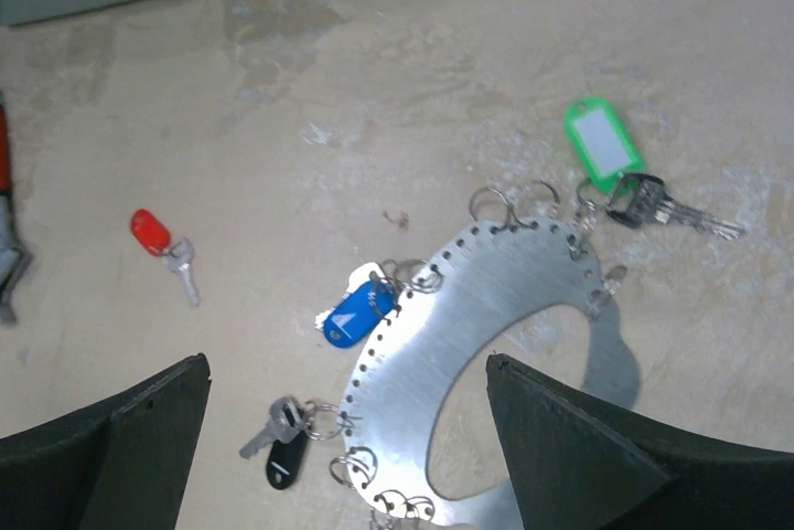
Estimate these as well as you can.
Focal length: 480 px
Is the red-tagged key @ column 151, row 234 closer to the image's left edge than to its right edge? yes
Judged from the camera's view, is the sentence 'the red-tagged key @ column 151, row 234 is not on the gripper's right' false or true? true
